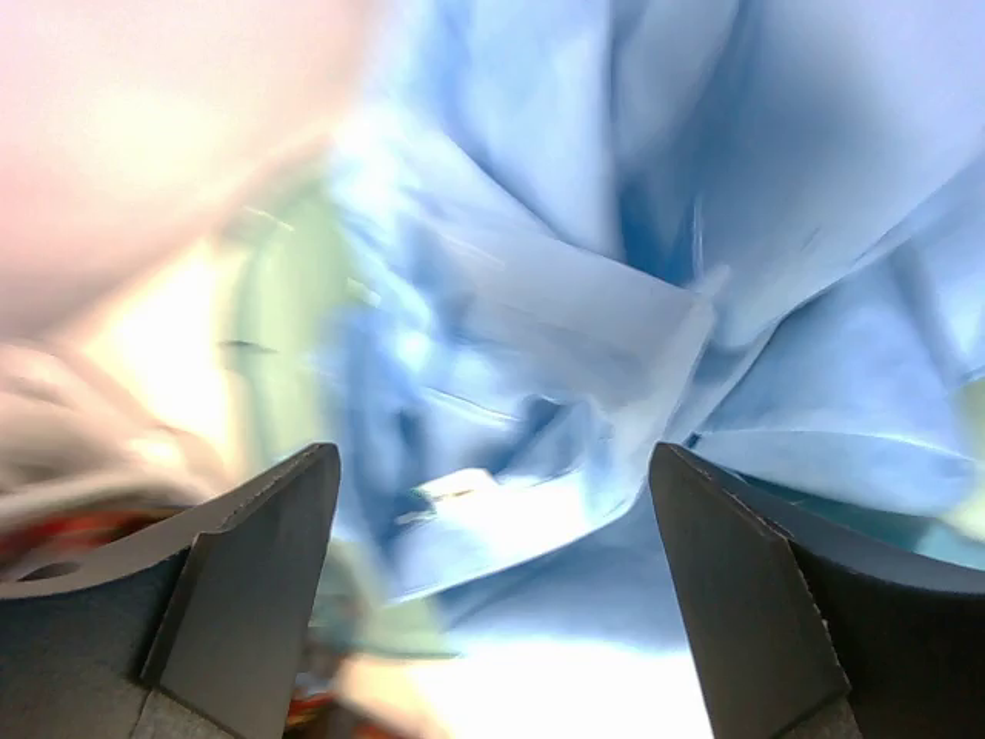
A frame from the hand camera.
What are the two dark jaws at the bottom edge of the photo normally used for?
Gripping and picking up objects
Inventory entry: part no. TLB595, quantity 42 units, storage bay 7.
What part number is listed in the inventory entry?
TLB595
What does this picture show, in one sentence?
A close-up of a crumpled light blue fabric item between two dark gripper fingers, with other blurry pink, green and red items around it.
How far laterally do the gripper fingers have to travel to be aligned with the point at (616, 354)? A rough figure will do.
right: 0.05 meters
Need the left-right offset of the point at (285, 370) wrt the fingertips. A rough figure will do.
left: 0.12 meters
0.3 meters forward along the gripper axis — would that still leave it short of the point at (285, 370)? True or false?
false
Approach-axis distance from fingertips to the point at (616, 354), please. A rough figure will do.
0.08 meters
